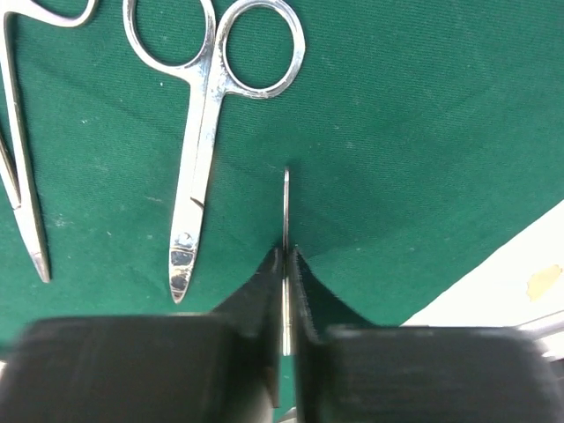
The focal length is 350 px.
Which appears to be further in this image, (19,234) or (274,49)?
(19,234)

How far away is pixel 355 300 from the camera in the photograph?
16.7 cm

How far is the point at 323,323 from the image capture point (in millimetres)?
74

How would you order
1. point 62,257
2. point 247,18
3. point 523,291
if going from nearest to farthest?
point 247,18 → point 62,257 → point 523,291

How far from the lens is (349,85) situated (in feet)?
0.35

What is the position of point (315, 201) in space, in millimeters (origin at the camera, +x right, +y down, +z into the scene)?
(10, -6, 133)

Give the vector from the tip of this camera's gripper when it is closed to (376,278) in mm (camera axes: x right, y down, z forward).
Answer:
(41, 10, 9)

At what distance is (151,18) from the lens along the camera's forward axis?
0.318 ft

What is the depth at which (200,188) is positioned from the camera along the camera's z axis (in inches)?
5.07

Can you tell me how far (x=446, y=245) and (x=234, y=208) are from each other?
0.09 metres

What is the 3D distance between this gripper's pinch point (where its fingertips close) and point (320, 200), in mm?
32

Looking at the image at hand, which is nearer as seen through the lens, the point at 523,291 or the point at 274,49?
the point at 274,49

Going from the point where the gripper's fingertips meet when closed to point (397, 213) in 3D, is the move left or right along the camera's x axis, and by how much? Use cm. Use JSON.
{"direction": "right", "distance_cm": 4.4}

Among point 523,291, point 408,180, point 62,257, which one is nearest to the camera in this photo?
point 408,180

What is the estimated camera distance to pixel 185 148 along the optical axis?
0.12 m

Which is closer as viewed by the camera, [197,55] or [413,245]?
[197,55]

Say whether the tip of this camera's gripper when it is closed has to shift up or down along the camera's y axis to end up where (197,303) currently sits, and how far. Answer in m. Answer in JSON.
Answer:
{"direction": "down", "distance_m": 0.024}

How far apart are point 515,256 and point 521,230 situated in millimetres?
17

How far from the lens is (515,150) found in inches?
4.77

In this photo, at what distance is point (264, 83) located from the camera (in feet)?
0.35

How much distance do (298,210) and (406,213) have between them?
0.04 meters

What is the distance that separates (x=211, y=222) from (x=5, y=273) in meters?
0.10

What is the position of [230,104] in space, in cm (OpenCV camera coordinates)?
(-1.9, -3.6, 11.1)

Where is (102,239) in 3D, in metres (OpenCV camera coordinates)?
(-0.078, 0.009, 0.143)

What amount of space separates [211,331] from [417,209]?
11.8 cm

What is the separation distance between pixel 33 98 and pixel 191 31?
57mm

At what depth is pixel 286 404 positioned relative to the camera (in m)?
0.23
